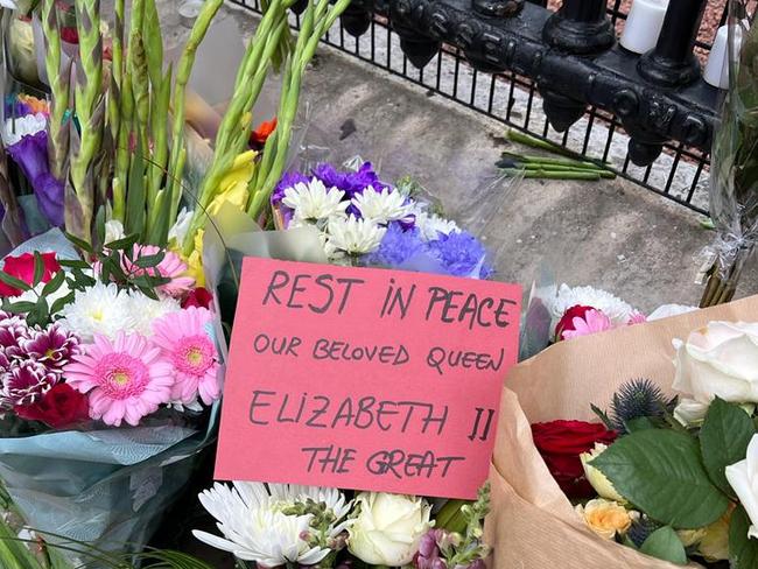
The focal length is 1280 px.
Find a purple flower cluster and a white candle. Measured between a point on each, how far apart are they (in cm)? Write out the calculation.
Purple flower cluster: pixel (432, 253), depth: about 113.4 cm
White candle: pixel (721, 57), depth: about 174.4 cm
Gap across the image: about 50.4 cm
Depth gap = 174.4 - 113.4 = 61.0 cm
Straight-line distance = sqrt(gap across the image^2 + depth gap^2) = sqrt(50.4^2 + 61.0^2) = 79.1 cm
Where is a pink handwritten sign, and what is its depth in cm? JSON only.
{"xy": [365, 379], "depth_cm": 104.9}
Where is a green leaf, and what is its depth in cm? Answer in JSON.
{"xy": [664, 477], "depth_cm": 90.1}
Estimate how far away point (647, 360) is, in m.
1.037
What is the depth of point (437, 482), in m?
1.054
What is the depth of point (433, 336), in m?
1.046
